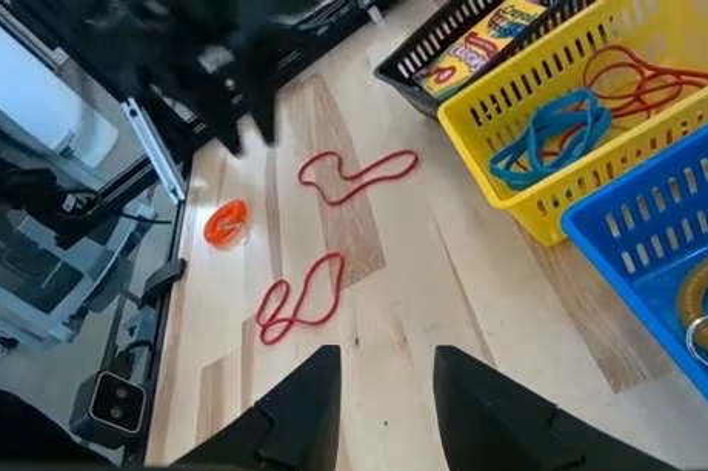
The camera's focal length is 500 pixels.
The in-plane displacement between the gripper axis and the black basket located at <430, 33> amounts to 60 mm right and 101 mm up.
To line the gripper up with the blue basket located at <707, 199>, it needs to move 150 mm right.
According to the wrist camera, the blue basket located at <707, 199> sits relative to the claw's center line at 12 mm up.
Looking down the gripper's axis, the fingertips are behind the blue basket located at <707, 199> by 123 mm.
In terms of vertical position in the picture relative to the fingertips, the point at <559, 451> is further down.
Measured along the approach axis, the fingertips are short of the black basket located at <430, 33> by 357 mm.
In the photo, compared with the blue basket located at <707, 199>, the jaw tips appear lower.
